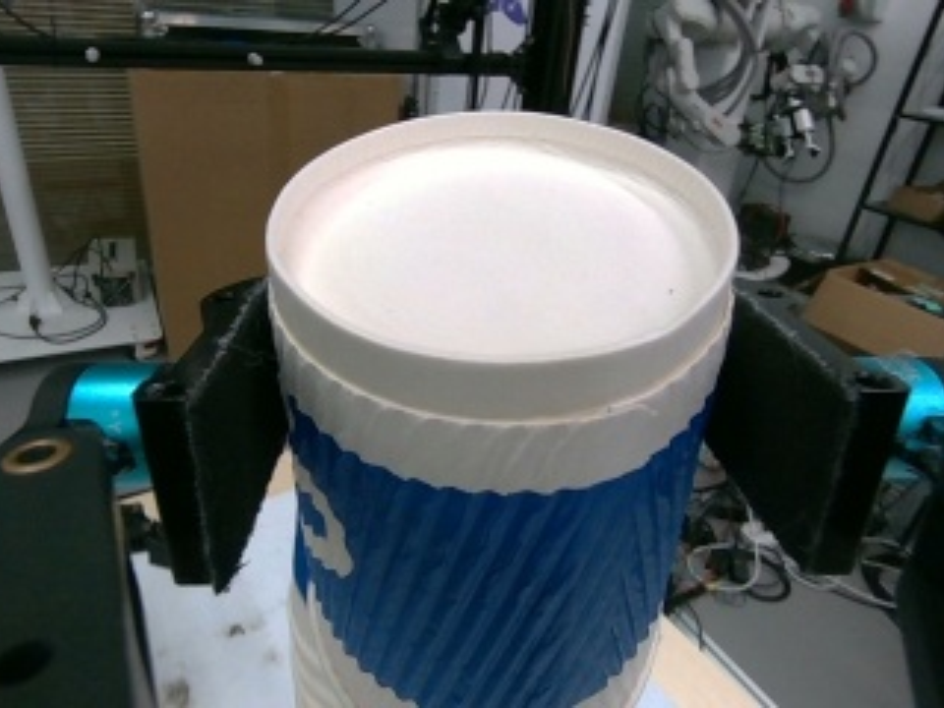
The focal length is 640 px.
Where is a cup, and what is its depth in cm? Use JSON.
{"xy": [500, 443], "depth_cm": 7.1}
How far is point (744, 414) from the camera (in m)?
0.092
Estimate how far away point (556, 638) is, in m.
0.087
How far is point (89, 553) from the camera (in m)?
0.054
